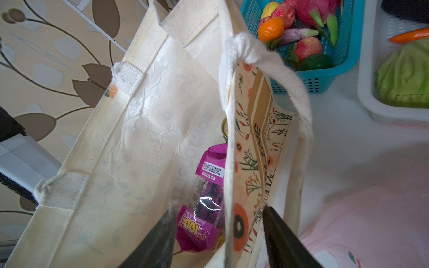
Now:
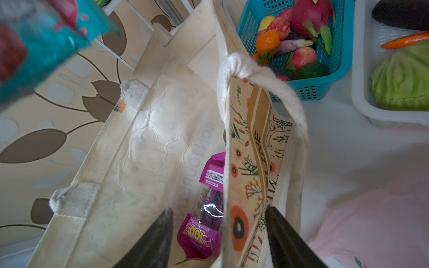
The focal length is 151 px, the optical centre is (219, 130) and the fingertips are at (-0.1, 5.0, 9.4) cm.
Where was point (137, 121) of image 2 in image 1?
[130, 108]
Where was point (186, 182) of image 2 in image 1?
[182, 173]
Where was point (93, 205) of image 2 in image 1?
[82, 196]
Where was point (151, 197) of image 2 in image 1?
[145, 188]
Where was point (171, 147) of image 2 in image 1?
[166, 137]
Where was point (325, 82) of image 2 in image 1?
[329, 74]
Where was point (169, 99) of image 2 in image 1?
[165, 85]
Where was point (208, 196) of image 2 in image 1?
[204, 189]
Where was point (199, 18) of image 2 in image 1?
out of view
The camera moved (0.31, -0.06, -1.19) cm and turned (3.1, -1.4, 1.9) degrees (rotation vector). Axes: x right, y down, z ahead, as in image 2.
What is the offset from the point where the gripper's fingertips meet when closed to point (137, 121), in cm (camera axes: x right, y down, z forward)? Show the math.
Match in image 1: (130, 108)
Lens distortion: small
Corrected for the turn = (130, 108) rotated by (-3.1, 1.4, -1.9) degrees = (135, 119)
Disparity in x = 135 − 137 = -2 px, too small to triangulate
Depth ≈ 24.9 cm
Right of the camera = (x − centre x) × depth ÷ focal length = (137 − 219) × 24.9 ÷ 151 = -13.5 cm
Down from the camera = (y − centre y) × depth ÷ focal length = (121 − 130) × 24.9 ÷ 151 = -1.5 cm
Offset = (right, down, depth) − fingertips = (-13.5, -1.5, 24.9) − (-0.1, 5.0, 9.4) = (-13.4, -6.5, 15.5) cm
Would closing now pinch that exact spot? no
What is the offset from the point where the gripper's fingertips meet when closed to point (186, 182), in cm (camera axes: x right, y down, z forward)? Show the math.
Match in image 1: (182, 173)
Lens distortion: small
Corrected for the turn = (182, 173) rotated by (-3.1, 1.4, -1.9) degrees = (187, 183)
Disparity in x = 187 − 186 = 1 px, too small to triangulate
Depth ≈ 30.4 cm
Right of the camera ≈ -6.8 cm
Down from the camera ≈ 9.8 cm
Offset = (right, down, depth) − fingertips = (-6.8, 9.8, 30.4) − (-0.1, 5.0, 9.4) = (-6.7, 4.8, 21.0) cm
Would closing now pinch that exact spot? no
